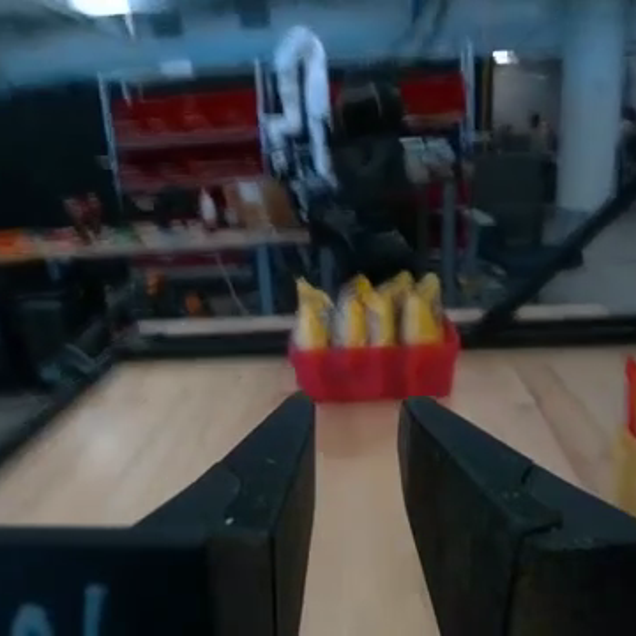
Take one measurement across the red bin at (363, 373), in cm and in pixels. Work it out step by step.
Real size ≈ 17.0 cm
Edge pixels: (299, 382), (456, 357)
Size in the image = sqrt((456 - 299)^2 + (382 - 357)^2) = 159 px
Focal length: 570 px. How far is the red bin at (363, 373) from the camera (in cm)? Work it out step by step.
Depth = focal length * real size / size in the image = 570 * 17.0 / 159 = 60.9 cm
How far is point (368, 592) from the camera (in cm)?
36.1
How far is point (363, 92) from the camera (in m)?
0.601
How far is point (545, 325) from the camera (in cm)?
76.7
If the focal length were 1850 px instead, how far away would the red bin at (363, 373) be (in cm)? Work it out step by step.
Depth = focal length * real size / size in the image = 1850 * 17.0 / 159 = 197.8 cm
